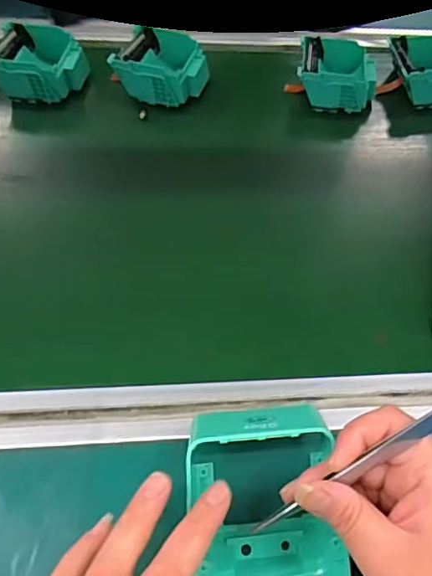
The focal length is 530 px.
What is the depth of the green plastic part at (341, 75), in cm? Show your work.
Opposite edges: (296, 74), (376, 74)
Actual size ≈ 8.3 cm
Size in the image = 376 − 296 = 80 px
Distance = focal length × actual size / size in the image = 530 × 8.3 / 80 = 55.0 cm
